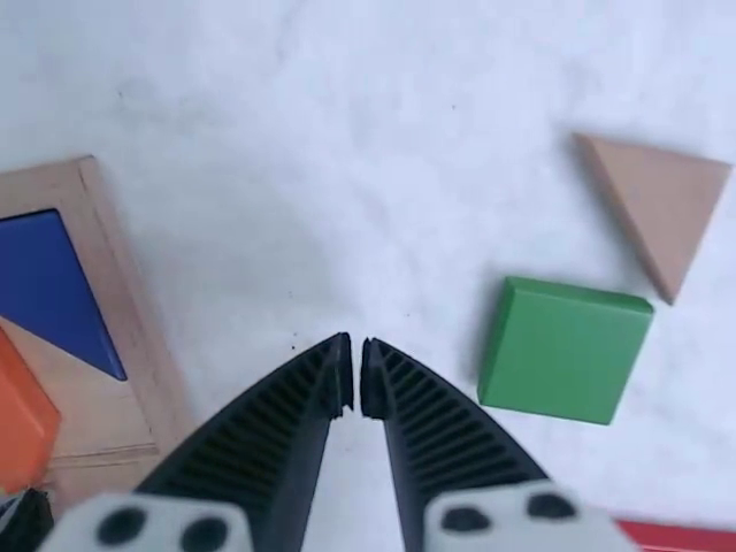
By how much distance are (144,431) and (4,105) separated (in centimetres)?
9.4

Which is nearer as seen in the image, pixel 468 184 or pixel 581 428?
pixel 468 184

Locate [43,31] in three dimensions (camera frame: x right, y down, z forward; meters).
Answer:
(-0.074, -0.054, 0.114)

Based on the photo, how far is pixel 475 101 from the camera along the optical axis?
0.116m

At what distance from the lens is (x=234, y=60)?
11.5cm

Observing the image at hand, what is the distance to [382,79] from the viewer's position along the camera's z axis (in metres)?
0.115

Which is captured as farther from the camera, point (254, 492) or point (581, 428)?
point (581, 428)

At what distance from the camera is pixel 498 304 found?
0.135 m

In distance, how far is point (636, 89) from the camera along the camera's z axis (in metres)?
0.114

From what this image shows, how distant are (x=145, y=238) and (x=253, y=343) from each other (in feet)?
0.128

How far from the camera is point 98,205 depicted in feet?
0.396

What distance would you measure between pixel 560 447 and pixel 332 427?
6.7 centimetres

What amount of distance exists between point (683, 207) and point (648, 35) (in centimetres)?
3.8

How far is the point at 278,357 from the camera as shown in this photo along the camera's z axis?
0.145 m

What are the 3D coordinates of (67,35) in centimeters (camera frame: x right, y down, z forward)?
(-6.9, -5.3, 11.4)

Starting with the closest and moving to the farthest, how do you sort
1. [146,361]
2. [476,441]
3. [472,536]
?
[472,536]
[476,441]
[146,361]

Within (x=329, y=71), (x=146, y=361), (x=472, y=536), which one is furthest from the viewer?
(x=146, y=361)

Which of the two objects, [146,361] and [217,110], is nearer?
[217,110]

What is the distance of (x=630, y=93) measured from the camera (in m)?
0.114

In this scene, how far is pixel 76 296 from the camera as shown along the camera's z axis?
12.9cm

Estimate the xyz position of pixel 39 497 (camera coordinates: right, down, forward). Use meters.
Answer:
(-0.102, 0.067, 0.156)

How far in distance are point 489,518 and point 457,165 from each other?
3.04 inches

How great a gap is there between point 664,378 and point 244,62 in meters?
0.134
